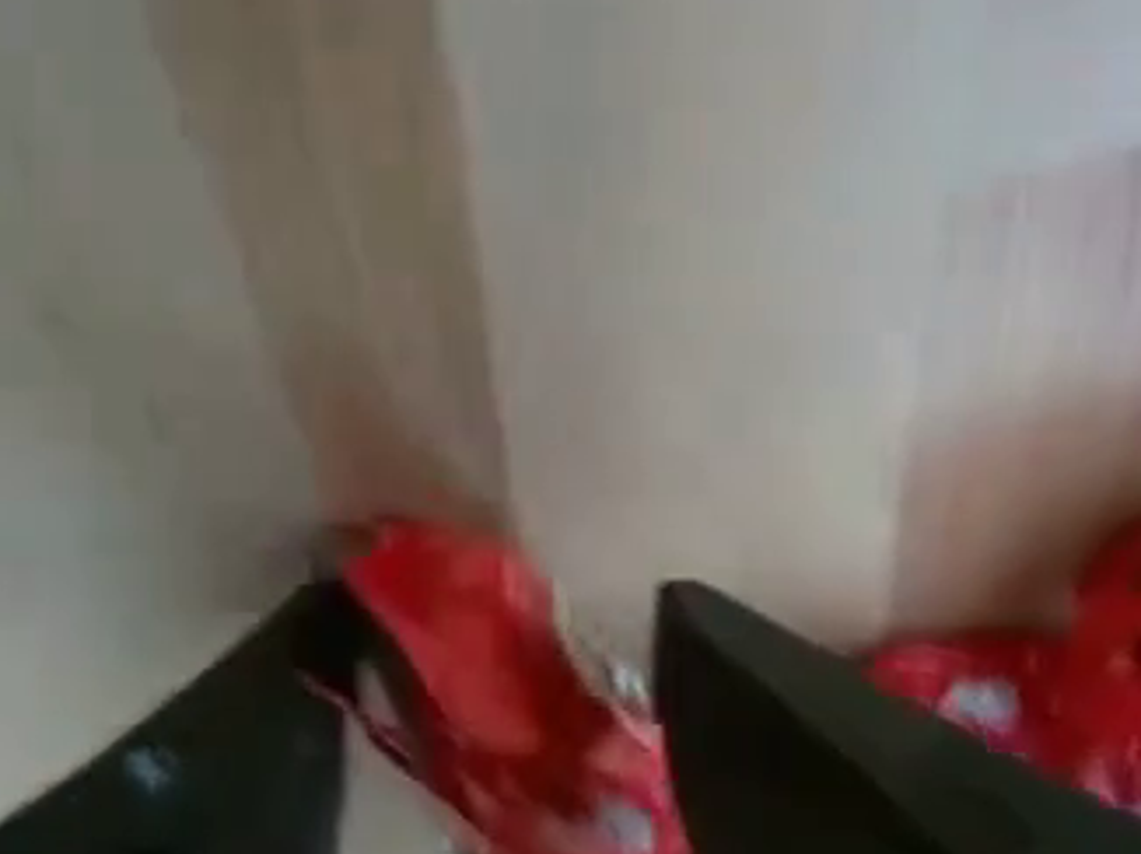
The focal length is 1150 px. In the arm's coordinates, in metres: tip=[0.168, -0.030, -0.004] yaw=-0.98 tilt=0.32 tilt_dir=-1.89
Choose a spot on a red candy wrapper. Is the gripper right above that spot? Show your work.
Red candy wrapper: at (516, 743)
Where the gripper would land: (531, 646)
Gap right in the image ≈ -0.003 m
Gap up in the image ≈ -0.005 m
Image right, in the arm's axes = (cos(yaw), sin(yaw)) = (cos(-0.98), sin(-0.98)) = (0.557, -0.830)
Image up, in the arm's axes = (-sin(yaw), cos(yaw)) = (0.830, 0.557)
Move = gap right × image right + gap up × image up = -0.003 × (0.557, -0.830) + (-0.005) × (0.830, 0.557) = (-0.006, 0.000) m
New position = tip + move = (0.168, -0.030) + (-0.006, 0.000) = (0.162, -0.030) m
Distance to move = √((-0.006)² + 0.000²) = 0.006 m
Lined up (within 0.02 m)? 0.006 < 0.02, so yes
